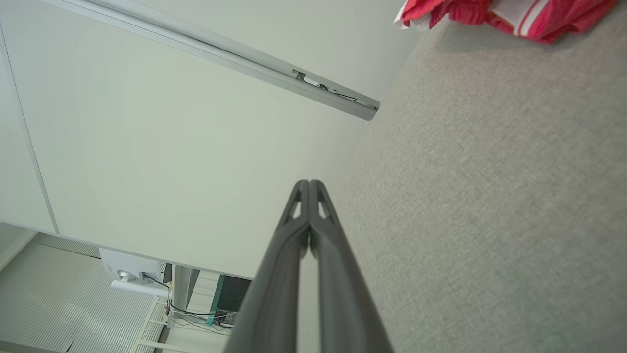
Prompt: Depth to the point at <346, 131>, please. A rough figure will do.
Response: 73 cm

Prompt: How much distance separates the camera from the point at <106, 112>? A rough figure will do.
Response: 69 cm

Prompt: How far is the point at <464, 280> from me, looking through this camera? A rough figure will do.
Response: 16 cm

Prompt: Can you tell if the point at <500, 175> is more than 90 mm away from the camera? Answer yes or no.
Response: yes

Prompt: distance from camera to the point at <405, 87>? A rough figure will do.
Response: 32 cm

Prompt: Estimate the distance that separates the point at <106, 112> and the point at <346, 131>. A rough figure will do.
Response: 71 cm

